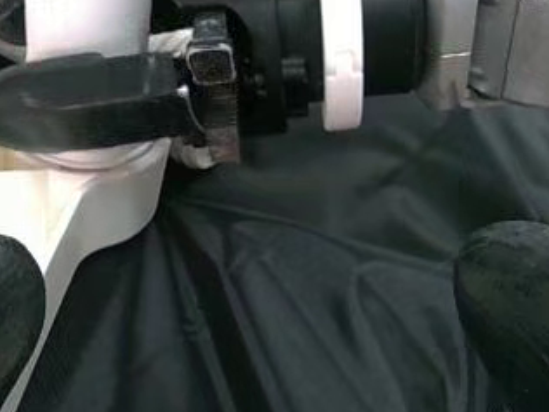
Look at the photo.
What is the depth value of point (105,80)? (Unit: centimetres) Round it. Point (105,80) sits about 15 centimetres away.
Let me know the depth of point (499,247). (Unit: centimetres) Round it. Maybe 9 centimetres.
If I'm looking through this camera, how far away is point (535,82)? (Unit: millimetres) About 183 millimetres from the camera.
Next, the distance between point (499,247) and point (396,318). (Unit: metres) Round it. Roughly 0.12 metres.
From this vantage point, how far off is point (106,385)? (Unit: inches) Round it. 6 inches or so.
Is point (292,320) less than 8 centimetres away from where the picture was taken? no
